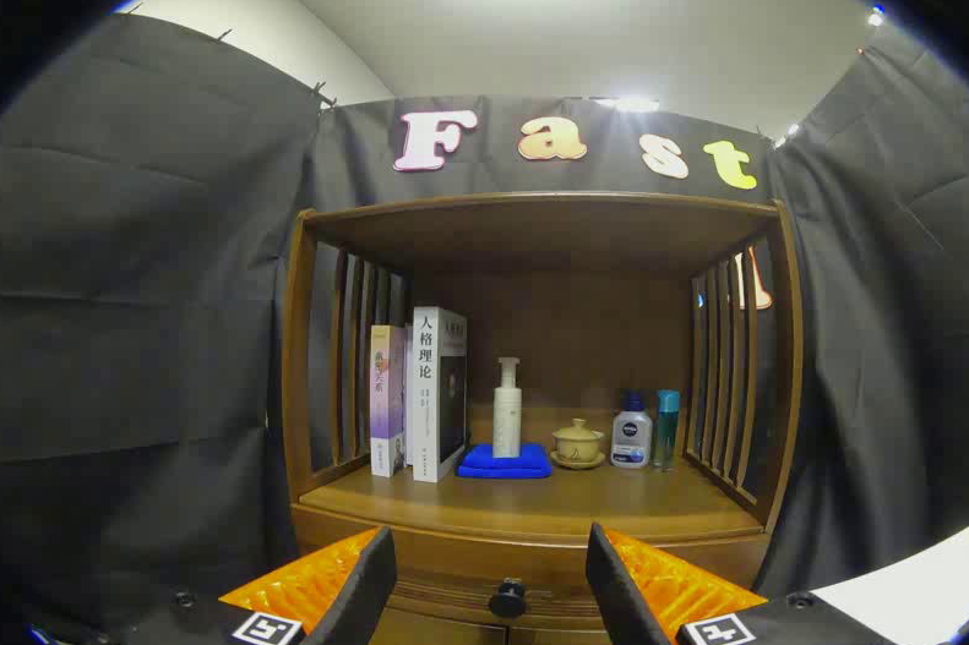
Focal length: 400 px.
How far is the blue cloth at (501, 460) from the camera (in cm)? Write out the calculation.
True size ≈ 10.0 cm
Edge pixels: (462, 460), (548, 460)
Apparent size = 548 - 462 = 86 px
Distance = focal length · true size / apparent size = 400 · 10.0 / 86 = 46.5 cm
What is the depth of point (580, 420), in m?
0.495
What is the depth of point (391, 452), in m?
0.436
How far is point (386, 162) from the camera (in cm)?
91.9
